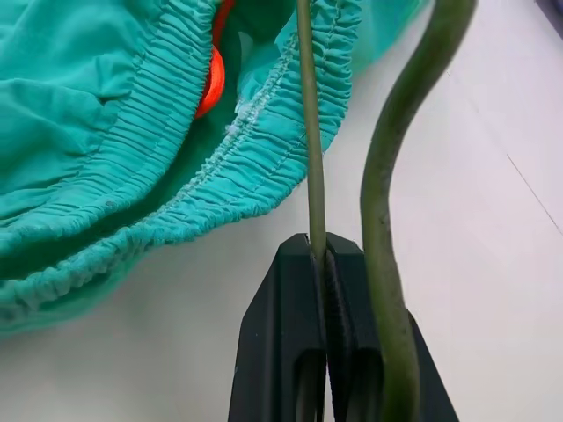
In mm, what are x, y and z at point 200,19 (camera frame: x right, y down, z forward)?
(-26, -63, 113)

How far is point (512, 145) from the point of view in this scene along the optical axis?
27.0 cm

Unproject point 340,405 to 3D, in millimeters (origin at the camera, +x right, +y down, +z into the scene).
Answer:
(11, 36, 63)

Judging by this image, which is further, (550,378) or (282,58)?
(550,378)

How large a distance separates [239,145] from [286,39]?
36 mm

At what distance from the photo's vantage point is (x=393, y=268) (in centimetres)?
5.9

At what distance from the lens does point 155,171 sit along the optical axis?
108mm

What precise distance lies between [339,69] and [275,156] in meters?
0.03

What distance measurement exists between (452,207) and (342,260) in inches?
6.90

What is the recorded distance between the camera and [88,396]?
113 mm

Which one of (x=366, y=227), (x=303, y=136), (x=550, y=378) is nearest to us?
(x=366, y=227)

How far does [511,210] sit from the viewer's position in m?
0.24

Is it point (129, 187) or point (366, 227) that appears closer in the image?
point (366, 227)

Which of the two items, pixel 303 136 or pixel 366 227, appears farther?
pixel 303 136

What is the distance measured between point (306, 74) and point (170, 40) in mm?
51

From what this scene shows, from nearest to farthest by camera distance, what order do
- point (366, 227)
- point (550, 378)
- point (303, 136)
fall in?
point (366, 227) < point (303, 136) < point (550, 378)

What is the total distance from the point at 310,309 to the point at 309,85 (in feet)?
0.19

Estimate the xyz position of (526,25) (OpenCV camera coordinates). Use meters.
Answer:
(0.247, -0.185, 0.345)

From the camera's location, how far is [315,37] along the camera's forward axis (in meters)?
0.10

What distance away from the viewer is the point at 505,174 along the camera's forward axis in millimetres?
254

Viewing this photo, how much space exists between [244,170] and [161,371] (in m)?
0.08

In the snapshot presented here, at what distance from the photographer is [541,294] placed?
0.23 metres

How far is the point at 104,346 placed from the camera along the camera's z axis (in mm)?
116
